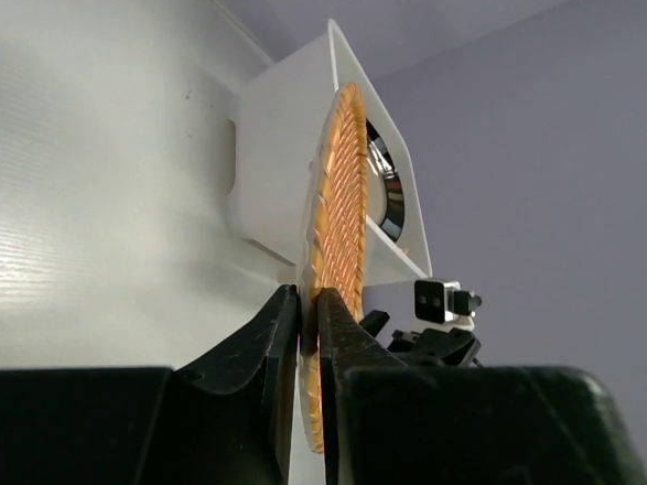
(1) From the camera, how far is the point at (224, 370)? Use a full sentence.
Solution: Seen from the camera, the point at (224, 370) lies at a depth of 0.076m.
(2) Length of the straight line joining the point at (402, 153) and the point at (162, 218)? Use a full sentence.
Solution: The straight-line distance between the point at (402, 153) and the point at (162, 218) is 0.481m.
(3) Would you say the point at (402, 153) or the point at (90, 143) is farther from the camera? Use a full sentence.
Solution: Comparing how far the point at (402, 153) and the point at (90, 143) are from the camera, the farther is the point at (402, 153).
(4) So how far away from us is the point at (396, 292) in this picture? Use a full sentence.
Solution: Relative to the camera, the point at (396, 292) sits at a depth of 0.855m.
